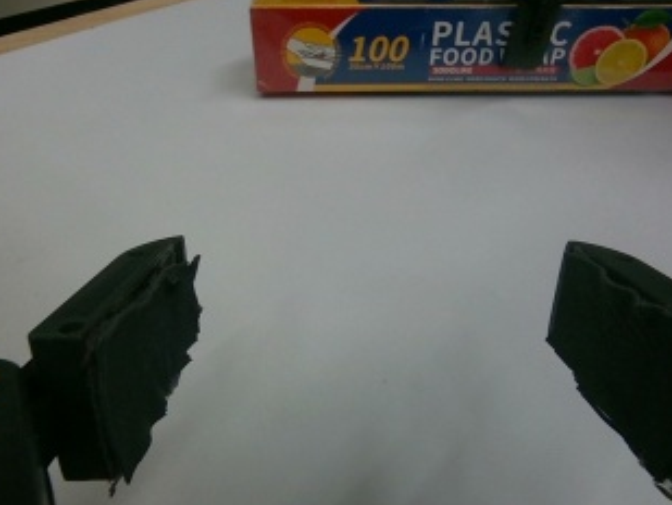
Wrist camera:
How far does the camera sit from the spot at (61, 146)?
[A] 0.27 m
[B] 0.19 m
[A]
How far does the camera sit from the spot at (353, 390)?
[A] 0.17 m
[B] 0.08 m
[A]
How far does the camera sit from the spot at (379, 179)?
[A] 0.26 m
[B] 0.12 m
[A]
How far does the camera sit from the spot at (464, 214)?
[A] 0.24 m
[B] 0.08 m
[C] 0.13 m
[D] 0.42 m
[A]
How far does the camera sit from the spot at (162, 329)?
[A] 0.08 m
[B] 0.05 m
[A]
